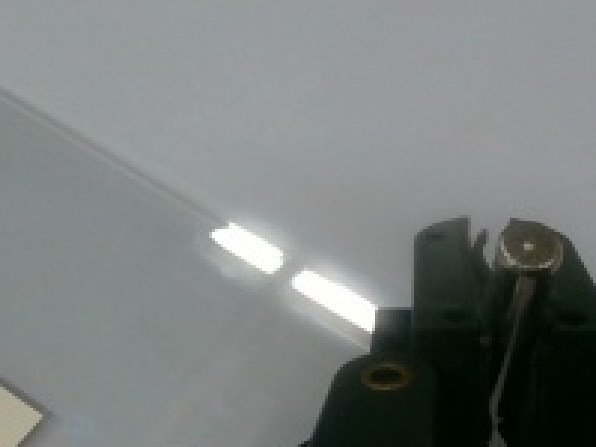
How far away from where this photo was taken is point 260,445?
0.402 ft

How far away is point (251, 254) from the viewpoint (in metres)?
0.150

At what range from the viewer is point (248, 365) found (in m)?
0.133

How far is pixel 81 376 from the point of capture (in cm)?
13.8

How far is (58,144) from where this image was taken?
7.18 inches

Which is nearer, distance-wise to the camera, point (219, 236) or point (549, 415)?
point (549, 415)

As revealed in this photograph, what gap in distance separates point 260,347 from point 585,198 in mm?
81

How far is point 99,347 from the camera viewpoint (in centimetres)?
14.2

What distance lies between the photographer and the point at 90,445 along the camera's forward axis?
0.129m

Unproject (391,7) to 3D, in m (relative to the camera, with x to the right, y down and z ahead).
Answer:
(0.029, -0.066, 0.197)

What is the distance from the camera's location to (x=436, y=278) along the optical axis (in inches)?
3.38

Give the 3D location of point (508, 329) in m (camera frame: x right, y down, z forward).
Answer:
(0.027, 0.014, 0.080)

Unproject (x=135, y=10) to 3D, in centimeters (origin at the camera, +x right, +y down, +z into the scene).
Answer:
(-4.9, -6.6, 21.5)

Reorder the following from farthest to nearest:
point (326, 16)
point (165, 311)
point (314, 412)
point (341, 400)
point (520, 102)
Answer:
point (326, 16), point (520, 102), point (165, 311), point (314, 412), point (341, 400)

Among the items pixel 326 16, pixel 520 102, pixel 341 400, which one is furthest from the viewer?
pixel 326 16

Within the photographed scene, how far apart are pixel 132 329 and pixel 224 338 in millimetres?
20

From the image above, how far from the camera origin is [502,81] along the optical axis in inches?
6.70

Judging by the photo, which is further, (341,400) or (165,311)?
(165,311)

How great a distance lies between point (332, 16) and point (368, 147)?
56 millimetres

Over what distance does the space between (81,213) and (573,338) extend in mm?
127

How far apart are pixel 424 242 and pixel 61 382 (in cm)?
8.3

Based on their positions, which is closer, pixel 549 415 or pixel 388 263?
pixel 549 415

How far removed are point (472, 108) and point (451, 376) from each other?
0.106 meters
